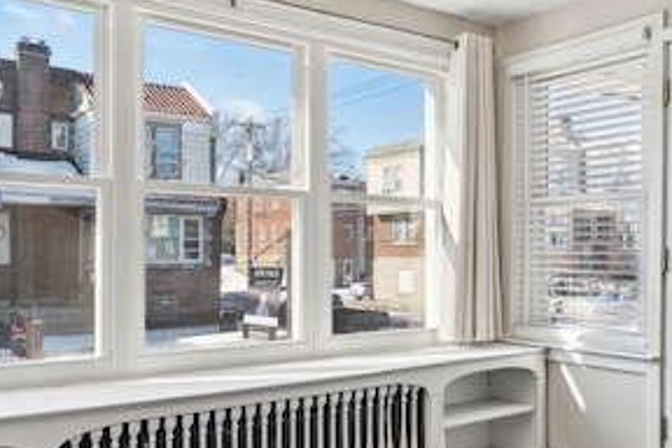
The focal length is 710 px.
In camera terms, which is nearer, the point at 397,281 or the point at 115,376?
the point at 115,376

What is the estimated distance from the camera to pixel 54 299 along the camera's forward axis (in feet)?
9.14

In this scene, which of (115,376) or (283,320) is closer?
(115,376)

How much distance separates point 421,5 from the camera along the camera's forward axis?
152 inches

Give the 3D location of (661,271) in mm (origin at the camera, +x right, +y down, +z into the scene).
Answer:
(1519, 225, 3316)

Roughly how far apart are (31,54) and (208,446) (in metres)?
1.69

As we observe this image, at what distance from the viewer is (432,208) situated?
3974 mm

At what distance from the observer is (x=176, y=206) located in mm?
3102

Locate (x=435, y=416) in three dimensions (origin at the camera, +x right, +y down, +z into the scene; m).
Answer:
(0.47, 0.91, 3.36)

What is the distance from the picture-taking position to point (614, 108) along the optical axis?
3.58 metres

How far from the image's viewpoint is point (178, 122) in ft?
10.3

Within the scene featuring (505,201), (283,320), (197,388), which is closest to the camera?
(197,388)

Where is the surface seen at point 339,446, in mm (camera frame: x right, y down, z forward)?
(17, 987, 3148)

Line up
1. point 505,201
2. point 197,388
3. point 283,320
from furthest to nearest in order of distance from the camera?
point 505,201
point 283,320
point 197,388

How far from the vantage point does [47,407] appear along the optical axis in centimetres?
237

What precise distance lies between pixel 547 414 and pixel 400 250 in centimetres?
118

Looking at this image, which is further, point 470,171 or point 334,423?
point 470,171

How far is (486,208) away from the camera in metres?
3.89

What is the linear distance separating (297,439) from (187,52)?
175 cm

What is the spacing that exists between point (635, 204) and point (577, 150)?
43 centimetres

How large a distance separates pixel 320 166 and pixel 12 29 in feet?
4.79

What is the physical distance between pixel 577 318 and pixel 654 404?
0.59m

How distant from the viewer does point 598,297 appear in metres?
3.64
